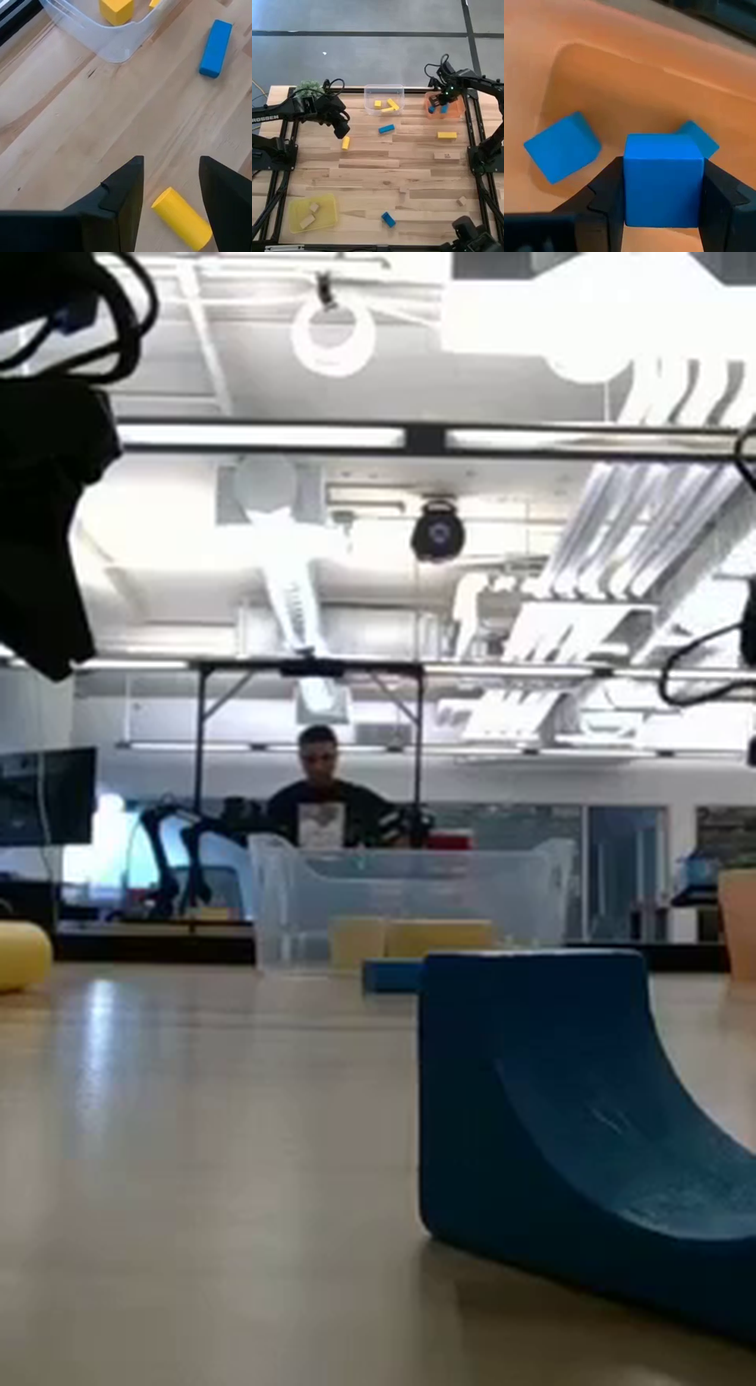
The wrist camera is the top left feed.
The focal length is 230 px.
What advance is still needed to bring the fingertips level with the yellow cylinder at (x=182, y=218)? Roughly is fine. 8 cm or so.
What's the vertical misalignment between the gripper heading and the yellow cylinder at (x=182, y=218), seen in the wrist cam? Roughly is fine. Around 10 cm down, I think.
